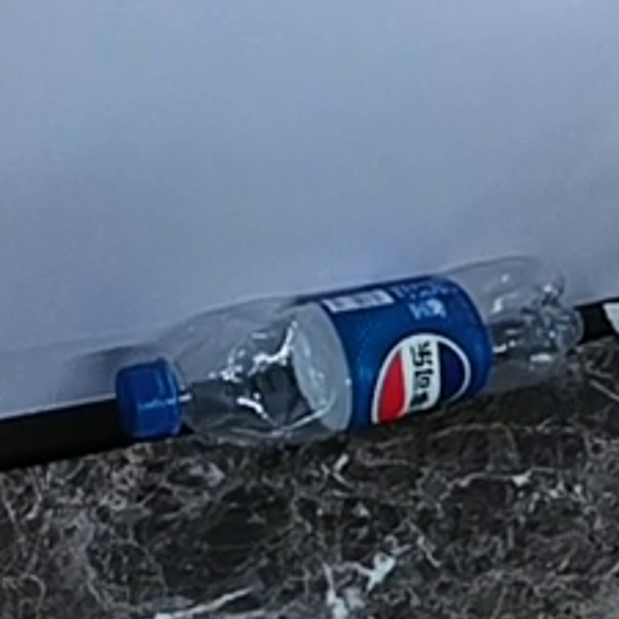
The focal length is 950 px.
Operator: Taking the blue cap at <149, 392> as reference, does the Pepsi bottle lie to the right or left of it in the picture?
Robot: right
Operator: If the robot picked up the Pepsi bottle, would it need to carry it left or right to reach the dotted blue label?
Robot: right
Operator: Is a finger opening of 100 millimeters too small for the Pepsi bottle? (yes/no)
Robot: no
